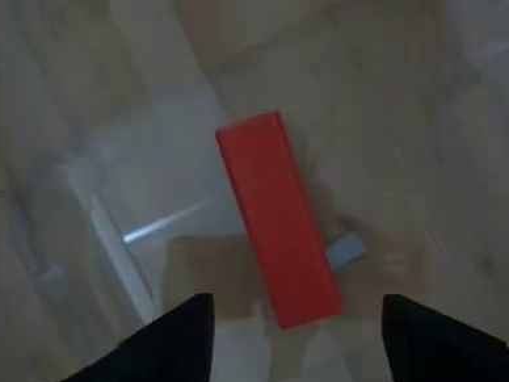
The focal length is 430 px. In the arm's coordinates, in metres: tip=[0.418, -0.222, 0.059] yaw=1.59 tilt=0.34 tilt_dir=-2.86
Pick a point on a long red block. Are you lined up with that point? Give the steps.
Long red block: at (281, 227)
Where the gripper would land: (301, 287)
Error right in the picture ≈ -0.008 m
Error up in the picture ≈ 0.020 m
Picture right, in the arm's axes = (cos(yaw), sin(yaw)) = (cos(1.59), sin(1.59)) = (-0.019, 1.000)
Picture up, in the arm's axes = (-sin(yaw), cos(yaw)) = (-1.000, -0.019)
Move = error right × picture right + error up × picture up = -0.008 × (-0.019, 1.000) + 0.020 × (-1.000, -0.019) = (-0.020, -0.008) m
Target = tip + move = (0.418, -0.222) + (-0.020, -0.008) = (0.398, -0.230) m
Length of the move = √((-0.020)² + (-0.008)²) = 0.022 m
Lined up (within 0.02 m)? 0.022 ≥ 0.02, so no
